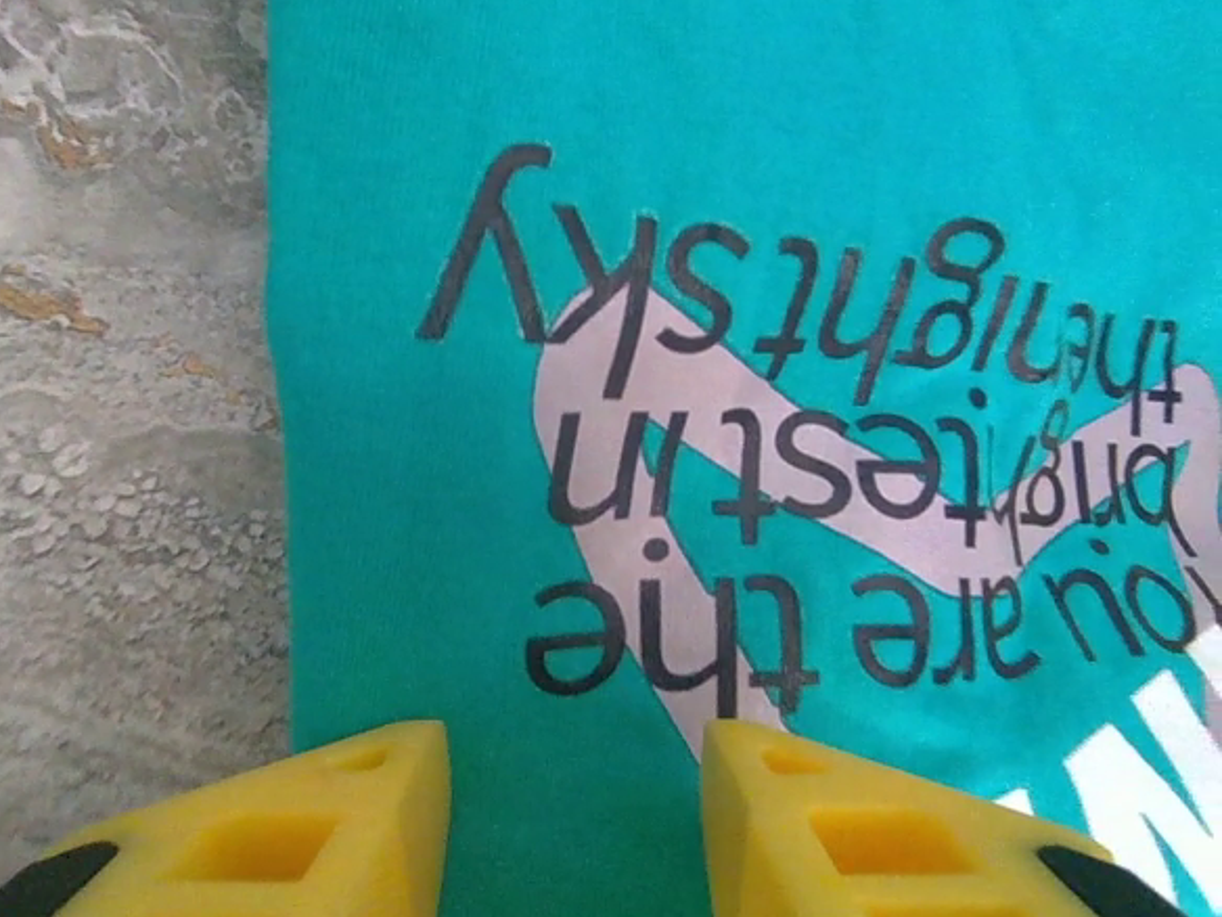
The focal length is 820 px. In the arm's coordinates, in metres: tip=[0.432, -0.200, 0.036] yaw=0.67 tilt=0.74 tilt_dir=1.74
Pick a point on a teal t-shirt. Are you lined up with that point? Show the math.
Teal t-shirt: at (745, 315)
Spot straight below the gripper: (555, 758)
Offset right in the picture ≈ 0.024 m
Offset up in the picture ≈ 0.056 m
Picture right, in the arm's axes = (cos(yaw), sin(yaw)) = (cos(0.67), sin(0.67)) = (0.784, 0.621)
Picture up, in the arm's axes = (-sin(yaw), cos(yaw)) = (-0.621, 0.784)
Move = offset right * picture right + offset up * picture up = 0.024 * (0.784, 0.621) + 0.056 * (-0.621, 0.784) = (-0.016, 0.059) m
Target = tip + move = (0.432, -0.200) + (-0.016, 0.059) = (0.416, -0.141) m
Length of the move = sqrt((-0.016)^2 + 0.059^2) = 0.061 m
Lined up (within 0.02 m)? 0.061 >= 0.02, so no
